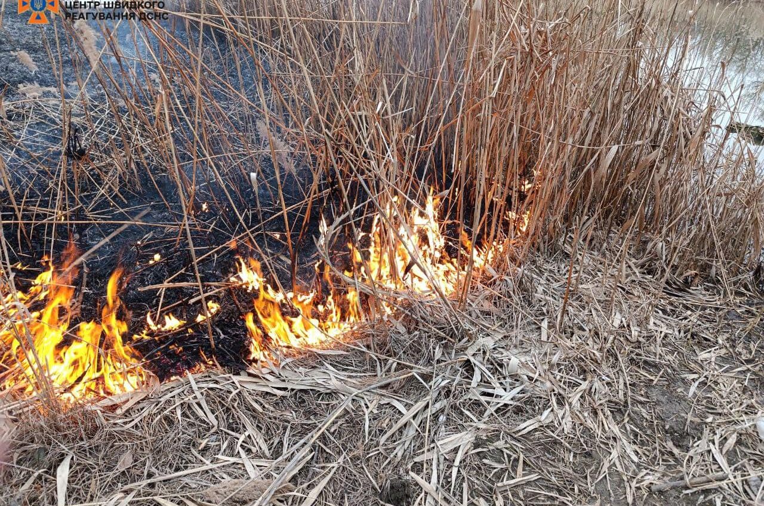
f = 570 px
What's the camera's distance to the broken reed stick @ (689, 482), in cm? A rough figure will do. The broken reed stick @ (689, 482) sits about 152 cm away.
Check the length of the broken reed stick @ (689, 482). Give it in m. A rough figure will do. 0.21 m, roughly.
